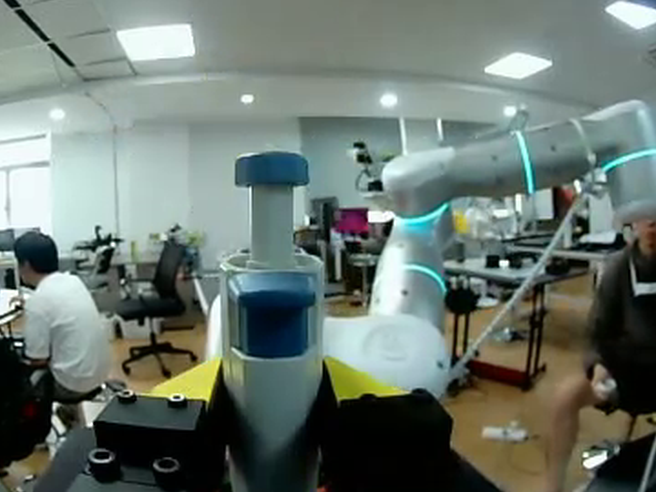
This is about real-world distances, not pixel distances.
The spot at pixel (472, 119) and the spot at pixel (336, 121): distance? Tell me briefly.
Best guess: 8ft.
The spot at pixel (438, 95) and the spot at pixel (75, 192): distance? Tell me briefly.
Best guess: 16ft.
The spot at pixel (97, 130) and the spot at pixel (573, 347): distance? Tell me briefly.
Best guess: 20ft.
What is the depth separation between the spot at pixel (573, 347) and the spot at pixel (97, 130), the farther of the two? Answer in a sentence.
My estimate is 6ft.
From this vantage point, how far off is the spot at pixel (336, 121)? Answer in a sentence.
Its depth is about 19ft.
Do you think the spot at pixel (472, 119) or the spot at pixel (75, 192) is closer to the camera? Tell me briefly.
Going with the spot at pixel (75, 192).
Checking: how far is the spot at pixel (438, 95) from my camera right now? Answer in a sentence.
I'd estimate 15ft.
Work out how far the spot at pixel (128, 48) is from the camera's viewpoint. Tell me briefly.
About 8ft.
